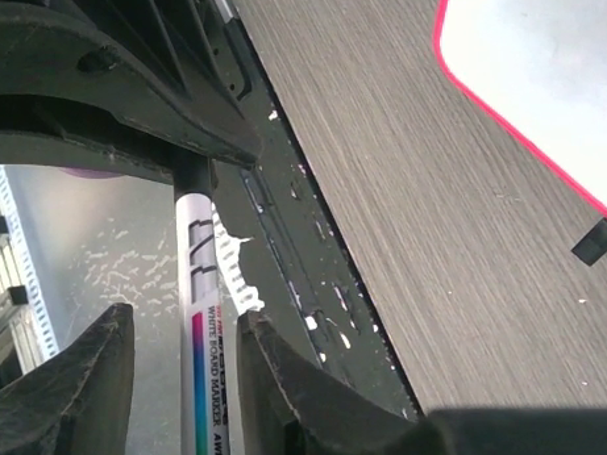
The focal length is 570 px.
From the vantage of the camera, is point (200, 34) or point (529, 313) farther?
point (529, 313)

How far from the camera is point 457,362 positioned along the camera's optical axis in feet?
1.361

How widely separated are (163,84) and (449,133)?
300 mm

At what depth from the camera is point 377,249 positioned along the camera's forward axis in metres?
0.446

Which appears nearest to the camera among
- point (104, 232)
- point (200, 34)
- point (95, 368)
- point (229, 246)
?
point (95, 368)

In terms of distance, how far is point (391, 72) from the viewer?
0.433 metres

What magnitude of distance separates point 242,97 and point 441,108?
182 millimetres

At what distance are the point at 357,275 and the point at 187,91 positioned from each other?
1.066ft

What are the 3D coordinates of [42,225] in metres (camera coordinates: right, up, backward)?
(-0.358, 0.003, -0.736)

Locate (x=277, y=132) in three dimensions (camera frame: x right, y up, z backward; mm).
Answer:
(-25, 81, -496)

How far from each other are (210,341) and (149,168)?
0.189 feet

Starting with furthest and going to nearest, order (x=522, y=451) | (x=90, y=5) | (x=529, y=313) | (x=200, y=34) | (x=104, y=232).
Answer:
1. (x=104, y=232)
2. (x=529, y=313)
3. (x=200, y=34)
4. (x=90, y=5)
5. (x=522, y=451)

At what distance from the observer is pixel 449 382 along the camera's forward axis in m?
0.419

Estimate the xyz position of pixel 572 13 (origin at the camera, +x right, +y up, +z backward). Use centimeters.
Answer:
(11.7, 9.5, -28.3)

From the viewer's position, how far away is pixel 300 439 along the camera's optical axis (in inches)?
2.46

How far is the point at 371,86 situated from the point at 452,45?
86mm

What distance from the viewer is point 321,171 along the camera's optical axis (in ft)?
1.549

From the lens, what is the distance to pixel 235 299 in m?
0.530

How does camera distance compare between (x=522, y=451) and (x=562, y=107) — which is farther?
(x=562, y=107)

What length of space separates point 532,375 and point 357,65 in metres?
0.247

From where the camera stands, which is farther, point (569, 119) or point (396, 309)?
point (396, 309)

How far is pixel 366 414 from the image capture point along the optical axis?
0.258ft

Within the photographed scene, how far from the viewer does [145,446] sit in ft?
2.051
